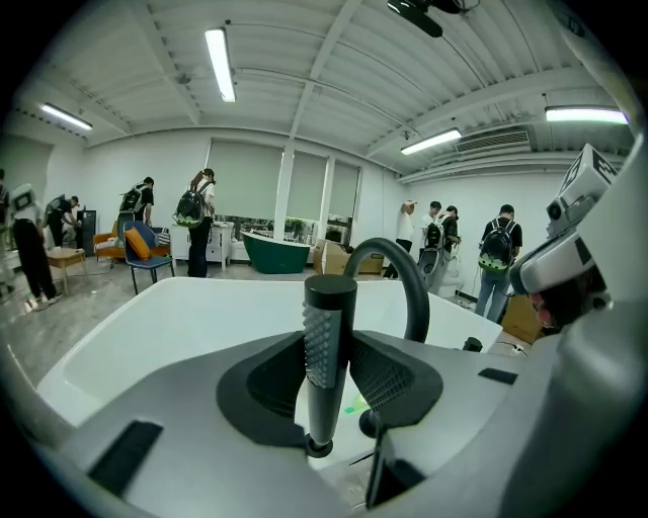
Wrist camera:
(1) depth from camera for point (x=280, y=295)
In cm, please. Roughly is fine. Reply in plain English.
Solution: Point (x=280, y=295) sits about 74 centimetres away.
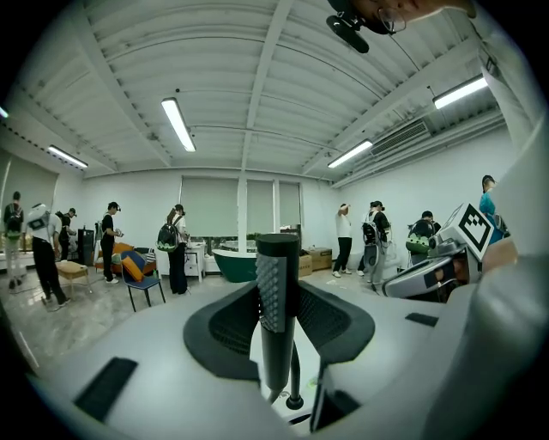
(2) depth from camera for point (x=253, y=162)
In cm, please. Roughly is fine. Reply in plain English.
Solution: Point (x=253, y=162) sits about 305 centimetres away.
